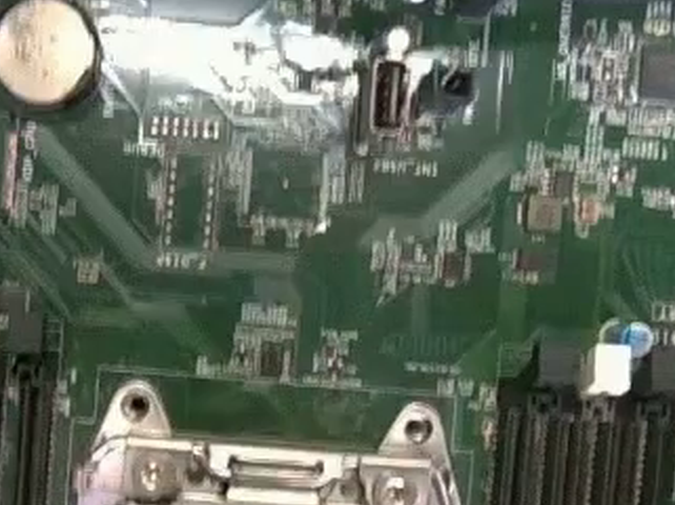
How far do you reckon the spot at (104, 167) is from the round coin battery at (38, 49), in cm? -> 2.5 cm.
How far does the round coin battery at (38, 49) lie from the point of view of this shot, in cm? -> 15.9 cm.
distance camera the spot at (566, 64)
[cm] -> 18.2 cm.
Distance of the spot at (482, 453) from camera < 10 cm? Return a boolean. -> False
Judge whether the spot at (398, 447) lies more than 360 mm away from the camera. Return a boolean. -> False
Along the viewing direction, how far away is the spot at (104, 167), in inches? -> 6.5 in.
